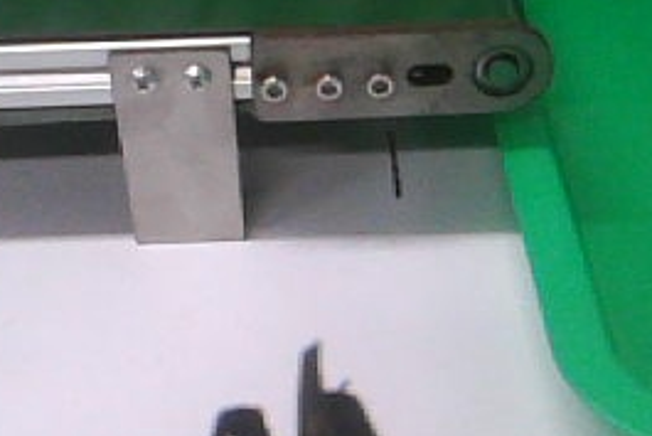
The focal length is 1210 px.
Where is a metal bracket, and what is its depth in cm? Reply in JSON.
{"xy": [170, 92], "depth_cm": 33.2}
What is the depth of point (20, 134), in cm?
41.0
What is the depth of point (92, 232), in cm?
37.0
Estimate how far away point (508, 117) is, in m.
0.348
